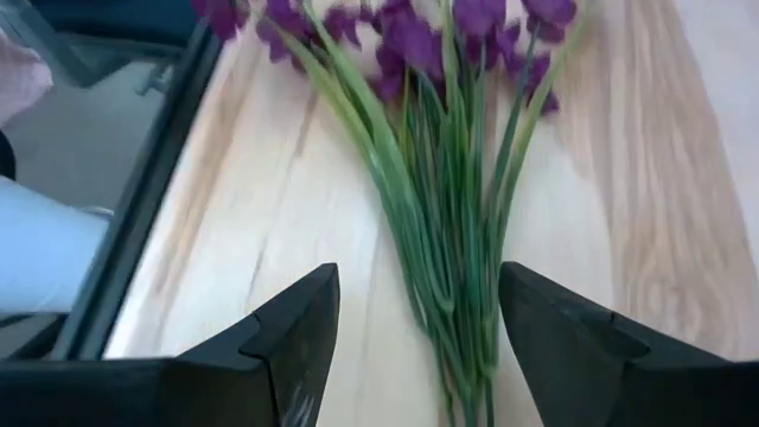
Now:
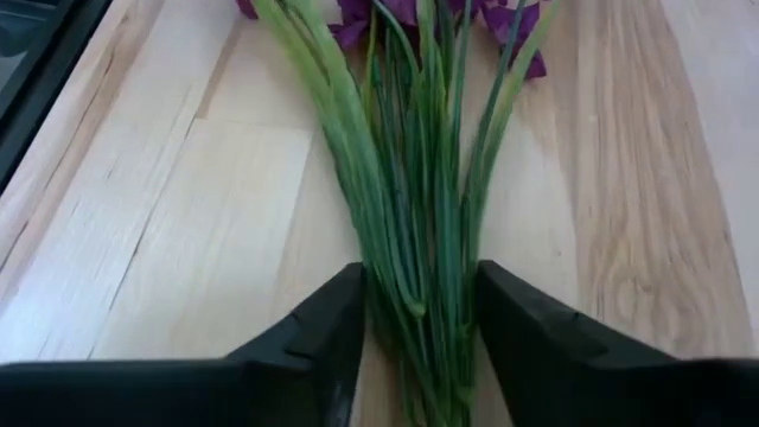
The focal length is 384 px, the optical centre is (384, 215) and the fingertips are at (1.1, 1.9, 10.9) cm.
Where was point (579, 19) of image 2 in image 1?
[610, 53]
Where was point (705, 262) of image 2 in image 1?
[725, 268]
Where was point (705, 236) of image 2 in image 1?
[726, 245]
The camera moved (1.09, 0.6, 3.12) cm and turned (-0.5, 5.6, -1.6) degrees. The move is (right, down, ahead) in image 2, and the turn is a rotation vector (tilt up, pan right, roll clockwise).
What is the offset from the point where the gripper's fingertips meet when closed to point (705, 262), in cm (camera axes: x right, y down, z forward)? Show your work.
Match in image 1: (725, 268)
Lens distortion: small
With the camera's turn undone = (725, 268) rotated by (0.5, -5.6, 1.6) degrees = (661, 269)
Parallax in x = 661 − 705 = -44 px
Pixels from centre = 661 − 384 = 277 px
Depth = (focal length × move right − pixels from centre × move ahead) / parallax = (384 × 1.09 − 277 × 3.12) / (-44) = (418.56 − 864.24) / (-44) = -445.68 / (-44) = 10.1 cm
Right of the camera ≈ 8.6 cm
Down from the camera ≈ 1.3 cm
From the fingertips = (right, down, depth) − fingertips = (8.6, 1.3, 10.1) − (1.1, 1.9, 10.9) = (7.5, -0.6, -0.8) cm
Would the fingertips close on that exact spot? no
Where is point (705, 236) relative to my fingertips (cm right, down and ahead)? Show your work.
Match in image 1: (726, 245)
Lens distortion: small
With the camera's turn undone = (726, 245) rotated by (0.5, -5.6, 1.6) degrees = (663, 248)
Parallax in x = 663 − 705 = -42 px
Pixels from centre = 663 − 384 = 279 px
Depth = (focal length × move right − pixels from centre × move ahead) / parallax = (384 × 1.09 − 279 × 3.12) / (-42) = (418.56 − 870.48) / (-42) = -451.92 / (-42) = 10.8 cm
Right of the camera ≈ 9.2 cm
Down from the camera ≈ 0.6 cm
From the fingertips = (right, down, depth) − fingertips = (9.2, 0.6, 10.8) − (1.1, 1.9, 10.9) = (8.1, -1.3, -0.1) cm
Would the fingertips close on that exact spot? no
